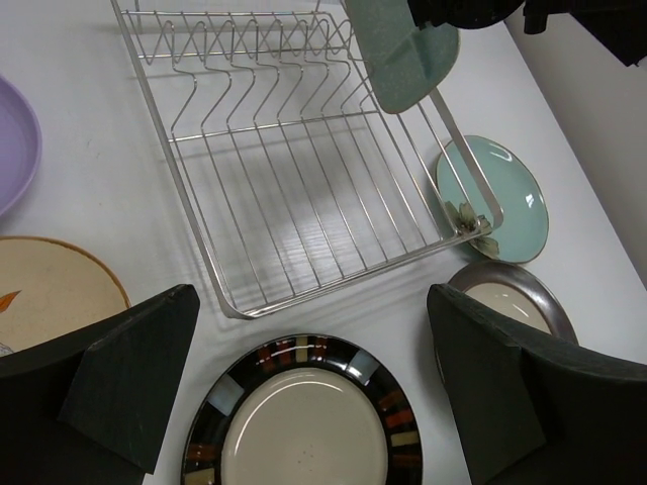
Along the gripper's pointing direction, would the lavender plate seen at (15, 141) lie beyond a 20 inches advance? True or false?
false
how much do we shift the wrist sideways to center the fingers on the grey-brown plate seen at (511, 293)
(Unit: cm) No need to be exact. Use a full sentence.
The off-center distance of the grey-brown plate seen at (511, 293) from the gripper centerline is 24 centimetres right.
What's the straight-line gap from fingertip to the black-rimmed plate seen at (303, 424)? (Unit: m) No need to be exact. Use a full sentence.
From the fingertips, the distance to the black-rimmed plate seen at (303, 424) comes to 0.27 metres.
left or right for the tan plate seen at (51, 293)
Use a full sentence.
To reach the tan plate seen at (51, 293), the hand has to go left.
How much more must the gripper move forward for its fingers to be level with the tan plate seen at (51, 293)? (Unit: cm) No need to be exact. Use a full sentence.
Along where the gripper points, the separation between its tips and the tan plate seen at (51, 293) is 10 centimetres.
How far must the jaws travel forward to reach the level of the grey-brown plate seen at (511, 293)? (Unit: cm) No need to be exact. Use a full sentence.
The approach depth from the fingertips to the grey-brown plate seen at (511, 293) is about 19 centimetres.
